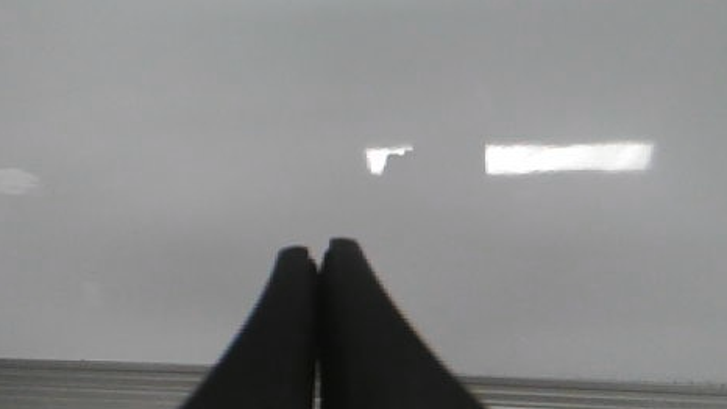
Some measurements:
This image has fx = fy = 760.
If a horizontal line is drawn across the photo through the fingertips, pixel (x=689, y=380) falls below it.
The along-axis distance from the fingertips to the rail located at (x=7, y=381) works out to 11.5 cm.
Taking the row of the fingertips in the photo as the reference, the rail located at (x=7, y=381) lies below it.
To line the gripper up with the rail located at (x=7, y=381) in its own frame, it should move 10.7 cm to the left and 11.4 cm down.
